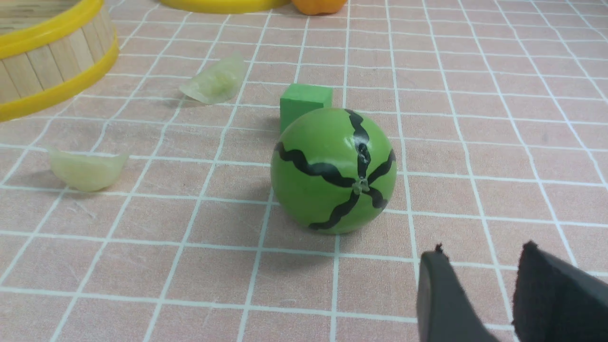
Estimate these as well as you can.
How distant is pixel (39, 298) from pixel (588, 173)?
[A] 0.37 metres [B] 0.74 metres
[A]
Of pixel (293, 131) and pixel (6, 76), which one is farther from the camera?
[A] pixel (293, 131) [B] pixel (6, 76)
[B]
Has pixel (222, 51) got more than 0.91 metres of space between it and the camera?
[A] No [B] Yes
[A]
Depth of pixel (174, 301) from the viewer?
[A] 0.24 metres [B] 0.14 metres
[A]
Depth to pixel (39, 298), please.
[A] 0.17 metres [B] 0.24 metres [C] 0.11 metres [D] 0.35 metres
[B]
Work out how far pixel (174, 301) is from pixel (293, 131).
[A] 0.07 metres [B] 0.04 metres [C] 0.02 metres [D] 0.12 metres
[D]
